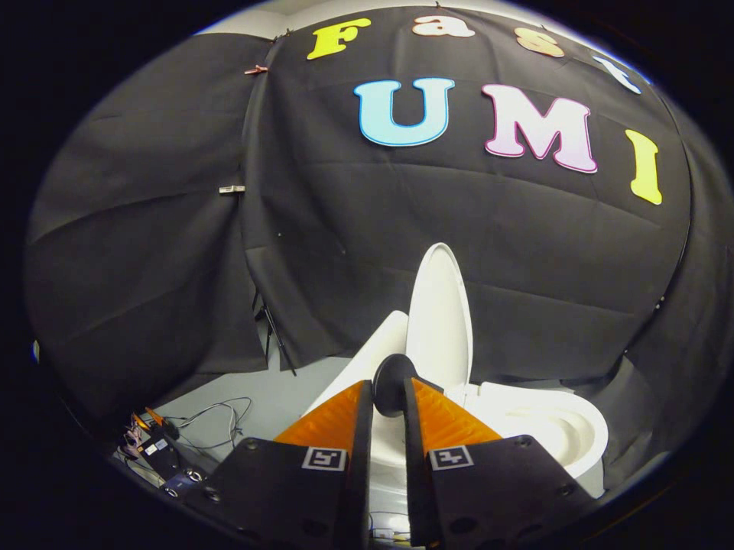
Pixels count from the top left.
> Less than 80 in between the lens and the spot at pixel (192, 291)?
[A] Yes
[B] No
[A]
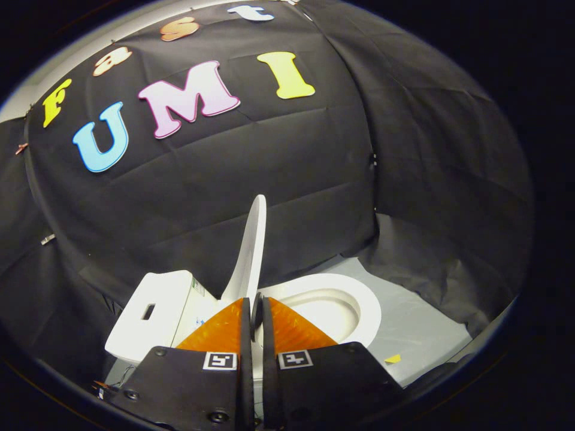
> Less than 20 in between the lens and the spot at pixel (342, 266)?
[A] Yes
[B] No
[B]
